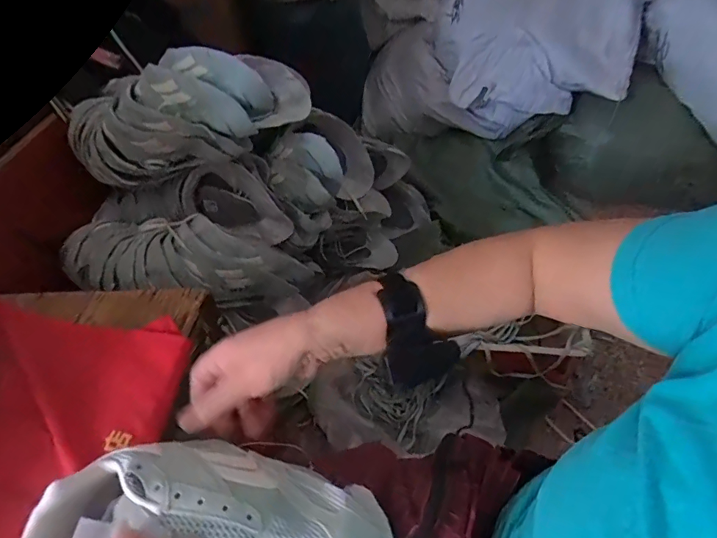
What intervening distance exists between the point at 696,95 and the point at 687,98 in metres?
0.02

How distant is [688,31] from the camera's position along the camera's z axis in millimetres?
524

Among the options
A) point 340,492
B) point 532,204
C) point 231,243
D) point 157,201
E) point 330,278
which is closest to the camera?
point 340,492

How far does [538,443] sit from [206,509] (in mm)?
665

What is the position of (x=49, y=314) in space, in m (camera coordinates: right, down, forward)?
(-0.381, 0.056, 0.549)

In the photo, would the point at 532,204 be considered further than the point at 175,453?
Yes

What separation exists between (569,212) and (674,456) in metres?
1.09

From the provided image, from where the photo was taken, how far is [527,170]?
1231 millimetres

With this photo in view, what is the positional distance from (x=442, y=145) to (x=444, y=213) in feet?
0.74

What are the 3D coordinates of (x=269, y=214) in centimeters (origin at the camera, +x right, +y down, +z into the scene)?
(-16.6, -10.3, 83.6)

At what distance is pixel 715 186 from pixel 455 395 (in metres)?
0.91

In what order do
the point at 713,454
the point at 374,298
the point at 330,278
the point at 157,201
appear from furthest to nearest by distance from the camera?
the point at 330,278
the point at 157,201
the point at 374,298
the point at 713,454

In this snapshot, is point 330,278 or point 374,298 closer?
point 374,298

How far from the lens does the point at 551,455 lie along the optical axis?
0.77 metres

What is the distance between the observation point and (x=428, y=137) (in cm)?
128.8

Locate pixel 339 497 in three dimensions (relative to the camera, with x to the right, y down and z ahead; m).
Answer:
(-0.014, 0.167, 0.326)

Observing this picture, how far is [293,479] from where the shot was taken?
0.34 m

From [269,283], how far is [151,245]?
0.663 ft

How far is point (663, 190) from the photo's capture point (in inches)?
47.10

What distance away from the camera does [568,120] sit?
1.08 meters

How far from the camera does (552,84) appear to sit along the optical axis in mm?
1005

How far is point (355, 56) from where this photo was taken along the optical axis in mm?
1329
